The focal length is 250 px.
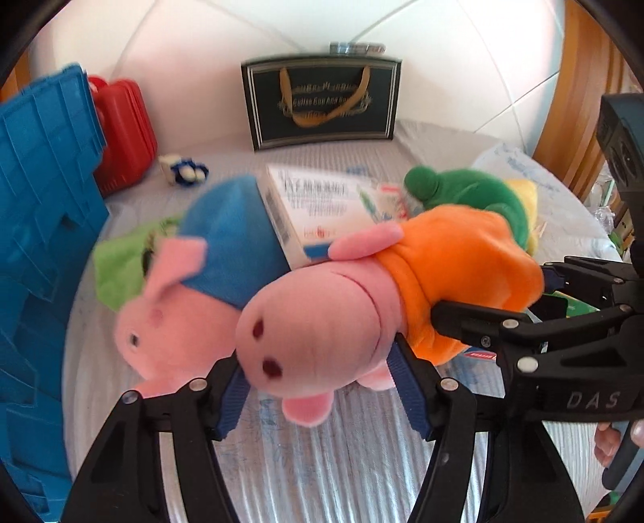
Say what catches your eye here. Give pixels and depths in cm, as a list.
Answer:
- striped desk (322,463): 14.7 cm

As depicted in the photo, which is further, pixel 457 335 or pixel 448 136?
pixel 448 136

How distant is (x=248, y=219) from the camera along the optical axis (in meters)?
0.13

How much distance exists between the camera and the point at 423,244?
12.2 centimetres

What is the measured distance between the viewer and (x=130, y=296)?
0.541 ft

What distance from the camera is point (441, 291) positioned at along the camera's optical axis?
11.5cm

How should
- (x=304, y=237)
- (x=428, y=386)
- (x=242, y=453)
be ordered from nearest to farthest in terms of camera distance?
1. (x=428, y=386)
2. (x=304, y=237)
3. (x=242, y=453)

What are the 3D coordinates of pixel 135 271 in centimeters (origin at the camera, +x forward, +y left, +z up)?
(17.3, 16.3, 0.1)

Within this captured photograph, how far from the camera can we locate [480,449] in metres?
0.14

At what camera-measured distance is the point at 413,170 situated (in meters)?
0.22

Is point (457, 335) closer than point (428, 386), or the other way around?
point (428, 386)

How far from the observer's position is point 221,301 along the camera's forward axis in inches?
5.02

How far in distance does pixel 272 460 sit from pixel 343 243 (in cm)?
16.8

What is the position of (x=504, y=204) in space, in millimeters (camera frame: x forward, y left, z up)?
(169, -162, 59)

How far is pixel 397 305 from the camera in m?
0.11

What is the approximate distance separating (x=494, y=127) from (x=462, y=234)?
2.371 feet

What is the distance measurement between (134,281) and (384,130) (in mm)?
472

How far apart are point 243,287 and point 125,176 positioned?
438 millimetres
